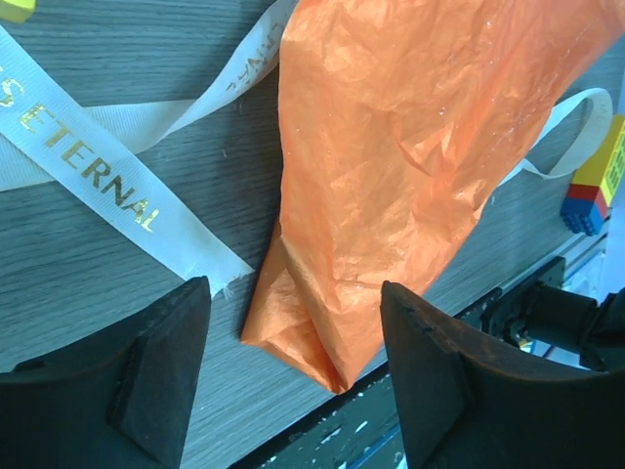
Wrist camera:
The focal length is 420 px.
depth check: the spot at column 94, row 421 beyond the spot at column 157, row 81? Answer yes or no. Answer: no
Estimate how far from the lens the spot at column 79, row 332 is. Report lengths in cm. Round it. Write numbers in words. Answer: seventeen centimetres
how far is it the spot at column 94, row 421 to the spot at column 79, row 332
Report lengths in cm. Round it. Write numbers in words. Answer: twelve centimetres
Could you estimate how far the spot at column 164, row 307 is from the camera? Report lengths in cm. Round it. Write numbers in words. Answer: eleven centimetres
